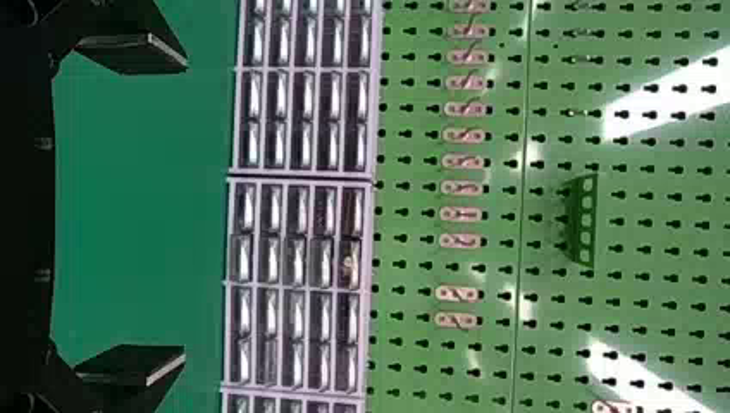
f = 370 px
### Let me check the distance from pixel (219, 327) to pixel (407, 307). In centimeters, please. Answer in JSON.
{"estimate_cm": 33.6}

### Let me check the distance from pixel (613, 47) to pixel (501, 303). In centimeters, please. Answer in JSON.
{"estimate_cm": 52.3}

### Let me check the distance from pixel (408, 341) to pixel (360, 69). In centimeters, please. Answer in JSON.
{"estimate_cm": 49.8}

